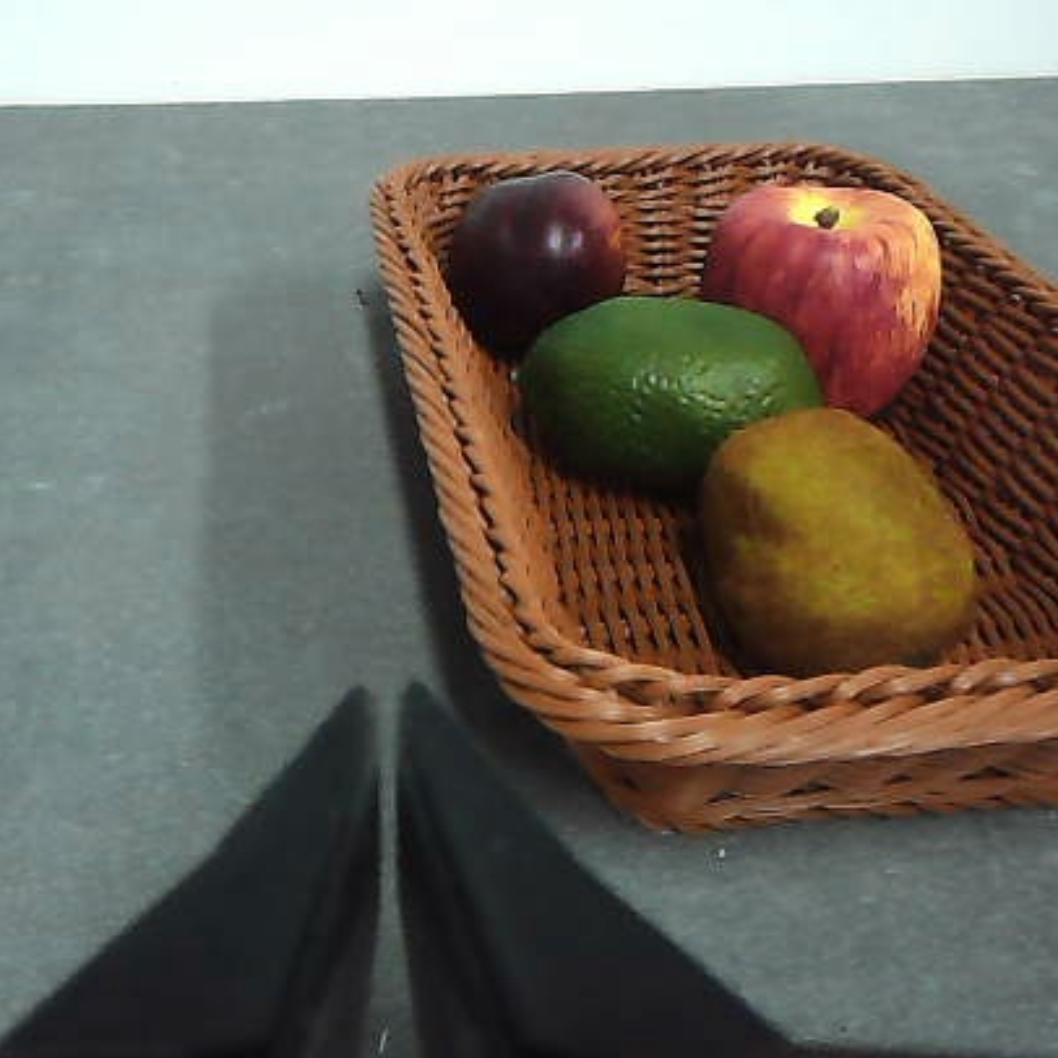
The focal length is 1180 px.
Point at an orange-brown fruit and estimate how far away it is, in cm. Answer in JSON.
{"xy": [832, 540], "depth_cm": 26.1}
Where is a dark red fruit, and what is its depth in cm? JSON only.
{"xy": [535, 254], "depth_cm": 38.1}
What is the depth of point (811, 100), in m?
0.719
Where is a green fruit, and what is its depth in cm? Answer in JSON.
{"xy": [668, 381], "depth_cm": 31.5}
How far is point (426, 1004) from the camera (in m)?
0.105
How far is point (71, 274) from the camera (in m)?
0.495
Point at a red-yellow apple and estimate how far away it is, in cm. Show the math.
Pixel: (827, 280)
Edge pixels: (743, 193), (925, 352)
Apparent span = sqrt((925 - 743)^2 + (352 - 193)^2) = 242 px
Physical span ≈ 7.2 cm
Depth = focal length * physical span / apparent span = 1180 * 7.2 / 242 = 35.1 cm
